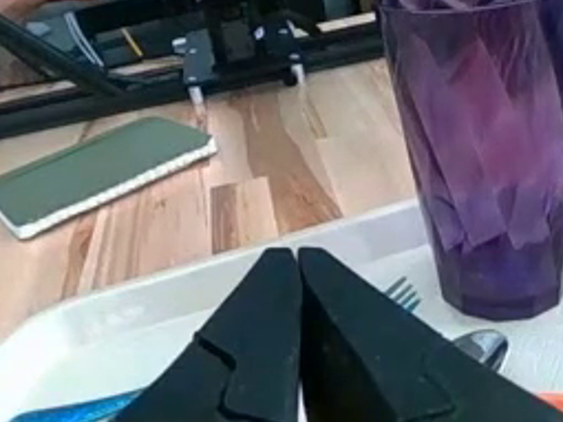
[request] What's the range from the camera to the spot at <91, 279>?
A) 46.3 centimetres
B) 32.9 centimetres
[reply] A
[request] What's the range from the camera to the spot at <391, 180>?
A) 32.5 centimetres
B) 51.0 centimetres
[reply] B
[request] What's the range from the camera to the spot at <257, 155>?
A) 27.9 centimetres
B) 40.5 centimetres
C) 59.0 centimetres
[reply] C
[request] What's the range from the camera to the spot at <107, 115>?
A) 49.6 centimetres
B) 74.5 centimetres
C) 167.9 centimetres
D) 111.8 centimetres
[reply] B
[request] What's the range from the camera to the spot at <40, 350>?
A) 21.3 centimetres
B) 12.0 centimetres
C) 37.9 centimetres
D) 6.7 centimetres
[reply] C
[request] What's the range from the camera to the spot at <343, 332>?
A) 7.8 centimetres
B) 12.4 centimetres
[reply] A
